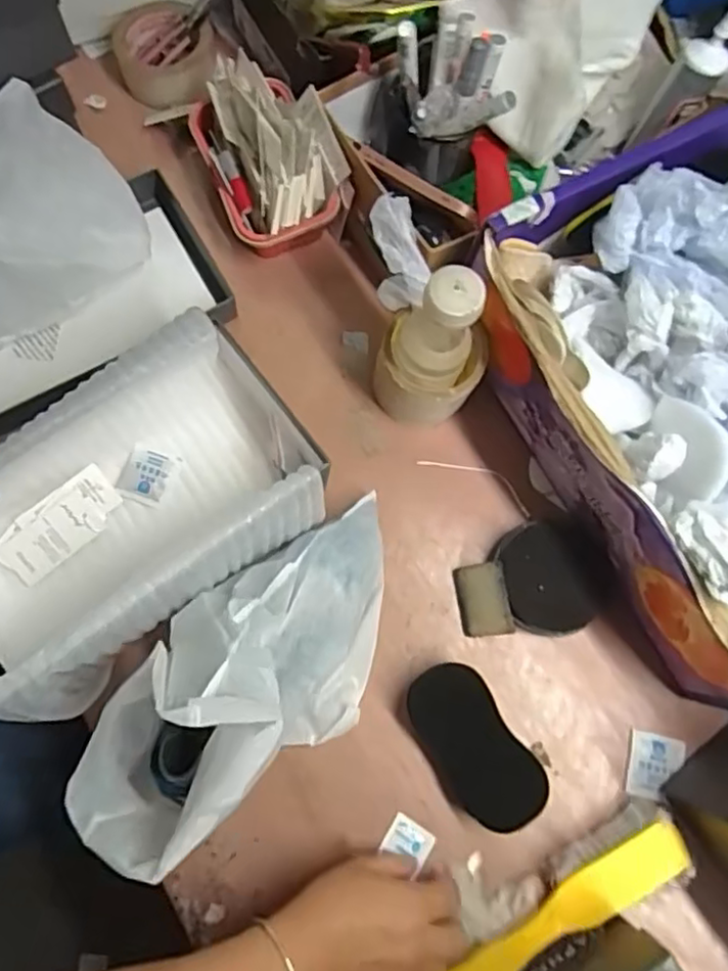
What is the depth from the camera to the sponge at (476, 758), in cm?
51.6
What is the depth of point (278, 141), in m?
0.560
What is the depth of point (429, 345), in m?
0.489
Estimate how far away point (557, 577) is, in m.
0.536
